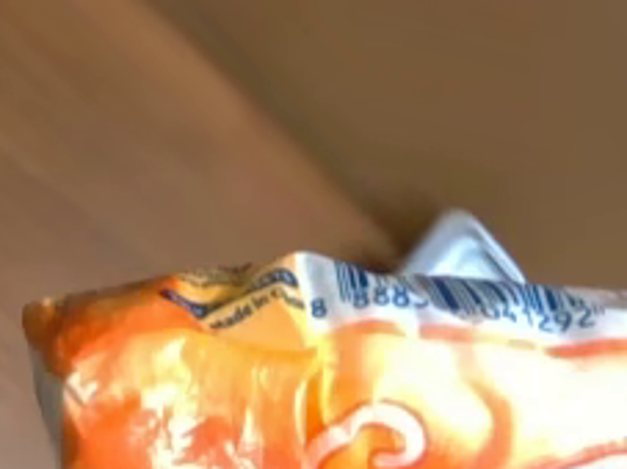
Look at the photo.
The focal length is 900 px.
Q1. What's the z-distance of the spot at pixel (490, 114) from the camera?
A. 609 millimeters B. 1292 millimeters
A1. A. 609 millimeters

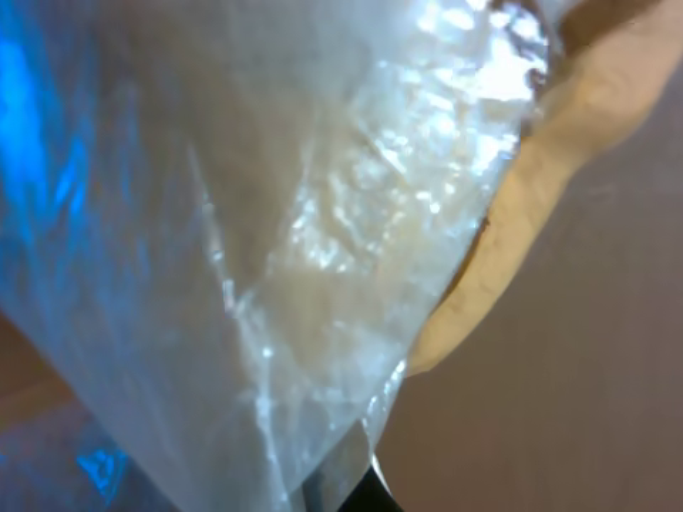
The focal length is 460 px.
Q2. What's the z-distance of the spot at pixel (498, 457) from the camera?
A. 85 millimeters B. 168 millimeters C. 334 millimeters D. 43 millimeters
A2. C. 334 millimeters

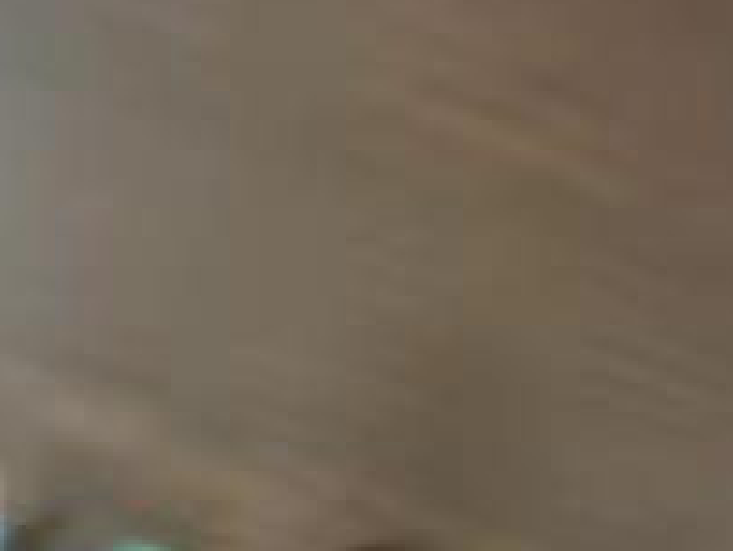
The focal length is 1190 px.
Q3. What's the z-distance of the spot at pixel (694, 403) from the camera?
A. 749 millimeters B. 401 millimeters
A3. B. 401 millimeters

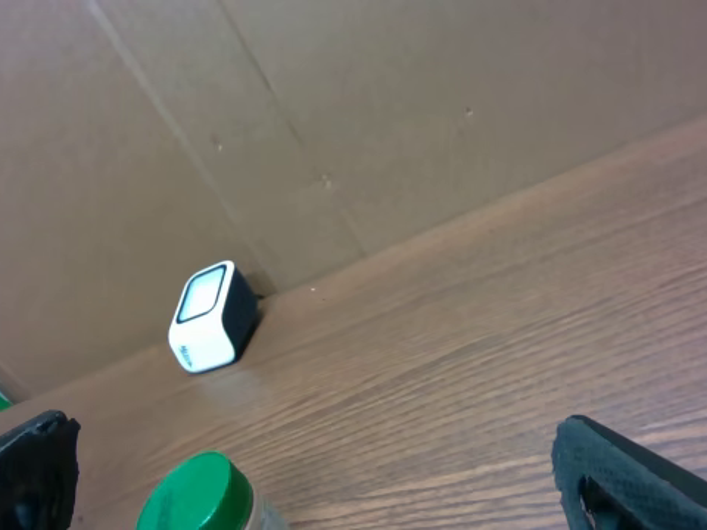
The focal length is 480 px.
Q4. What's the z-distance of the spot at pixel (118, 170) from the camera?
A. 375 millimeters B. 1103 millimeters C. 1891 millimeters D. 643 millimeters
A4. D. 643 millimeters

